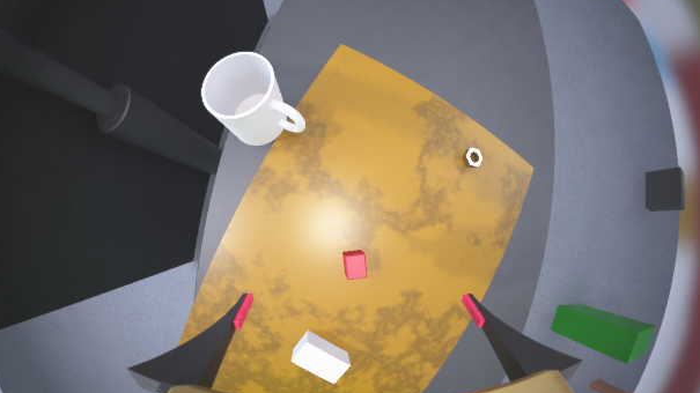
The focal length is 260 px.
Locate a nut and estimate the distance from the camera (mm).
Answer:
(474, 155), 354 mm

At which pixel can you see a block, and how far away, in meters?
[354, 265], 0.293 meters

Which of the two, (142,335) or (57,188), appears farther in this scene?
(142,335)

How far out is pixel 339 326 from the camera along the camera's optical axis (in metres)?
0.32

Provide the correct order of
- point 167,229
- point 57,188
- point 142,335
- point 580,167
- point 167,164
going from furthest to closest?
point 580,167 → point 142,335 → point 167,229 → point 167,164 → point 57,188

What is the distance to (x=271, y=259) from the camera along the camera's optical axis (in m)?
0.32

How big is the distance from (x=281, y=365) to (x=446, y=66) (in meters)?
0.53

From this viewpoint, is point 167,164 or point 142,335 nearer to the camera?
point 167,164

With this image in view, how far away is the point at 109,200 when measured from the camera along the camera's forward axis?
0.38m

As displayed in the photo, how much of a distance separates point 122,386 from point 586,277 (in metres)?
2.77

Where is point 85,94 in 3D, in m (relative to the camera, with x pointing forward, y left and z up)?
(0.205, 0.369, 0.144)

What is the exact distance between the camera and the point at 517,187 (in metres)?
0.36

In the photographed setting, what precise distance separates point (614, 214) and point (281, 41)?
2125mm

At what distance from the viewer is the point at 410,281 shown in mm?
337

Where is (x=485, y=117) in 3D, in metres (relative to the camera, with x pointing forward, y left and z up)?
(0.369, -0.220, 0.128)

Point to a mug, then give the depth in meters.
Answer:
(244, 91), 0.307 meters

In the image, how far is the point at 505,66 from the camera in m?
0.38

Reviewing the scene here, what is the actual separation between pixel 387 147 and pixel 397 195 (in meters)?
0.07

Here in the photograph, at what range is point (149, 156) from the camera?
1.652 feet

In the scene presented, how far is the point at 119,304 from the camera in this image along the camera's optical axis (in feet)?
2.62
